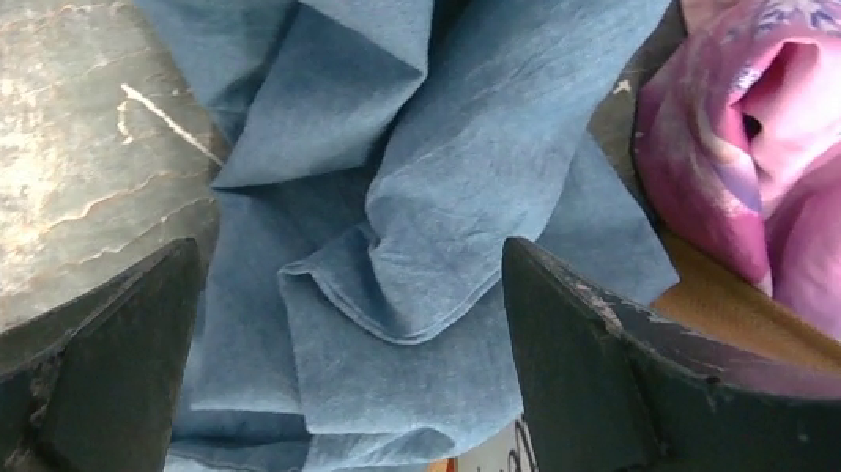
the pink floral cloth located at (745,115) along-axis offset from the jaw tips: 0.10 m.
the pink floral cloth located at (745,115) lateral displacement from the fingertips: Right 0.16 m.
